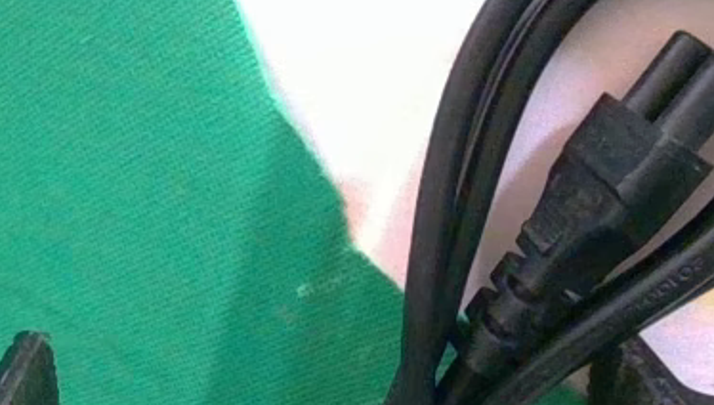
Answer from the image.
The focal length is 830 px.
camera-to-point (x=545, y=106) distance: 154 mm.
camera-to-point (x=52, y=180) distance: 191 mm.
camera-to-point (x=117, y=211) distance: 188 mm.
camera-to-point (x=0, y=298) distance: 204 mm.
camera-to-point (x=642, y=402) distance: 136 mm.
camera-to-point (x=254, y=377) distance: 188 mm.
